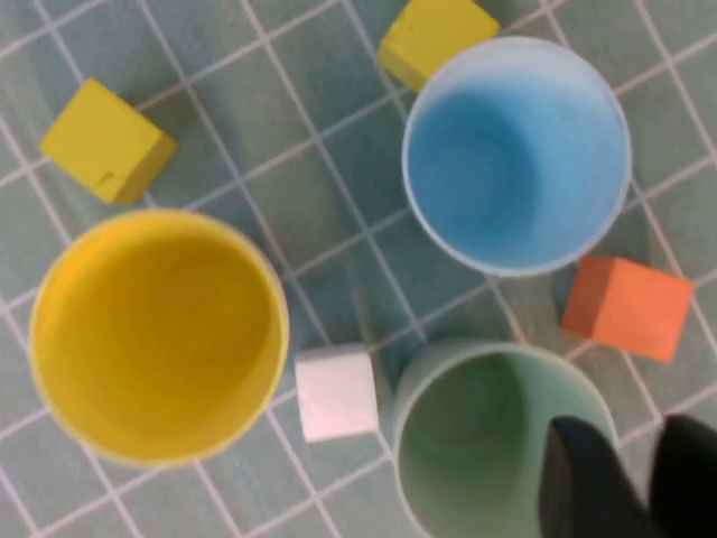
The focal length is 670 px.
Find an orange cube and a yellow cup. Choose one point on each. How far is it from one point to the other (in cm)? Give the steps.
Orange cube: pixel (629, 305), depth ≈ 29.5 cm
Yellow cup: pixel (160, 324), depth ≈ 29.9 cm
Offset across the image ≈ 20.4 cm
Depth offset = 29.9 - 29.5 = 0.4 cm
Straight-line distance = sqrt(offset across the image^2 + depth offset^2) = sqrt(20.4^2 + 0.4^2) = 20.4 cm
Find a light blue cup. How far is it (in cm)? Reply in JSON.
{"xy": [519, 156], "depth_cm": 30.2}
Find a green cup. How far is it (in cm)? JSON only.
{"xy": [476, 402], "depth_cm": 32.0}
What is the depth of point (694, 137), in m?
0.340
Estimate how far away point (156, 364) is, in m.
0.281
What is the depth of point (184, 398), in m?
0.265
